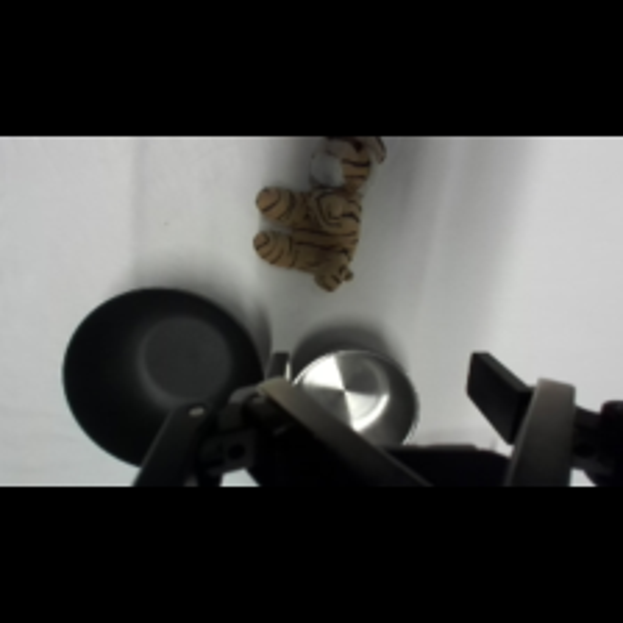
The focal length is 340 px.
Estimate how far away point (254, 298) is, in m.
0.350
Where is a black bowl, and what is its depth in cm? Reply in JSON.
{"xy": [154, 365], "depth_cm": 35.5}
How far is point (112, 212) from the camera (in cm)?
32.3
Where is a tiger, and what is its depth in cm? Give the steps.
Pixel: (312, 223)
Opposite edges: (261, 189), (361, 216)
Size in the image = sqrt((361 - 261)^2 + (216 - 189)^2) = 104 px
Real size ≈ 9.2 cm
Distance = focal length * real size / size in the image = 340 * 9.2 / 104 = 30.1 cm
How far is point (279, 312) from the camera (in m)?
0.355
